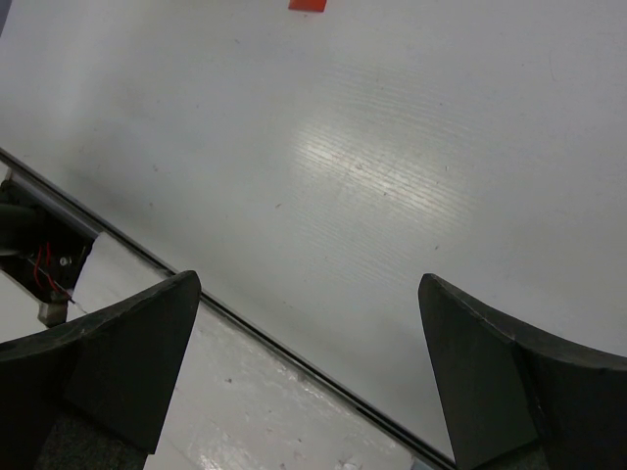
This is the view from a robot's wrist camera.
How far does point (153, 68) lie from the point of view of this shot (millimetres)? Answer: 431
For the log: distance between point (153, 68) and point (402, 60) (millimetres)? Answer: 285
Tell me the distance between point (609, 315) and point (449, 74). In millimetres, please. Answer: 204
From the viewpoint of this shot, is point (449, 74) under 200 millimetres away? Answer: No.
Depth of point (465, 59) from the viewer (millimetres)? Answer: 294
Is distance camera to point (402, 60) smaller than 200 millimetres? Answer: No.
